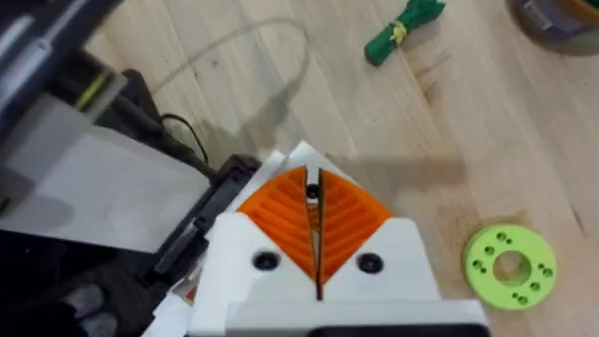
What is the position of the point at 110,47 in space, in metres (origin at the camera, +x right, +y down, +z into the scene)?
(-0.227, -0.146, 0.442)

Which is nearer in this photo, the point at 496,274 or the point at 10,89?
the point at 10,89

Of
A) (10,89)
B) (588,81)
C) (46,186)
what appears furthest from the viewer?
(588,81)

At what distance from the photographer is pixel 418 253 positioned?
0.315 ft

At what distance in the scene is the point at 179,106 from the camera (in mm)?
433

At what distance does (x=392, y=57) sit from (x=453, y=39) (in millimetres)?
66

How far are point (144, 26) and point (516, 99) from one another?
0.43 m

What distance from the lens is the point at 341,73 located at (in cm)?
40.5

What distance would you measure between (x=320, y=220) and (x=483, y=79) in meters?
0.34

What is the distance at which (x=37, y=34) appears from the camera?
0.12 meters

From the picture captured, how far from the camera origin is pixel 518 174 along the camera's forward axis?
37.8 cm

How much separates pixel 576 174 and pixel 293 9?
0.35 metres

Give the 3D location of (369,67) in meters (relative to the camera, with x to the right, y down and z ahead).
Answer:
(0.078, -0.112, 0.400)

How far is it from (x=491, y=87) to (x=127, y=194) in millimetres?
364

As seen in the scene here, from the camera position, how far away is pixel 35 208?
0.490 feet

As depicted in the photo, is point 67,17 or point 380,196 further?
point 380,196

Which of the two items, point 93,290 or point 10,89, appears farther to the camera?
point 93,290

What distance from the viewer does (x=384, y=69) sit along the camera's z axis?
0.40 metres

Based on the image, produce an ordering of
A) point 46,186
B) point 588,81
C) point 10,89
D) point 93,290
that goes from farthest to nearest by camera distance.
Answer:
point 93,290 → point 588,81 → point 46,186 → point 10,89

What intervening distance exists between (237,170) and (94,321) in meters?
1.37

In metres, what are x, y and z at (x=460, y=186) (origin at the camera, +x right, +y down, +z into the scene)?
(0.173, 0.019, 0.388)

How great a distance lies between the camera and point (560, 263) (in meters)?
0.37

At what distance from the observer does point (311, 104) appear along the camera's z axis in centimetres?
41.0
